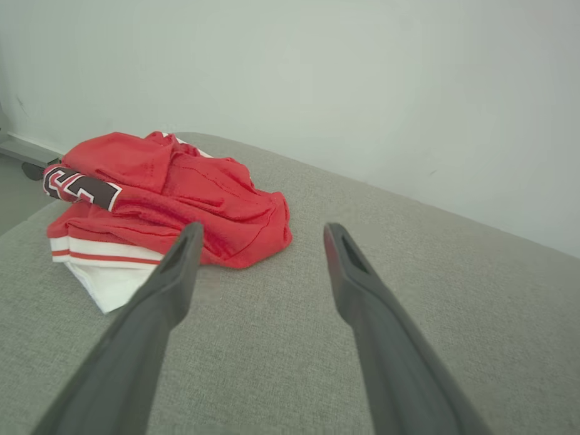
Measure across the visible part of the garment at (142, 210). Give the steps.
True size ≈ 19.5 cm
Edges: (50, 240), (249, 177)
Size in pixels = √((249 - 50)² + (240 - 177)²) = 209 px
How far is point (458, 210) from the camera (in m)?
0.66
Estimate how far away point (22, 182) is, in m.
0.85
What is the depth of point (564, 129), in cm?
53.2
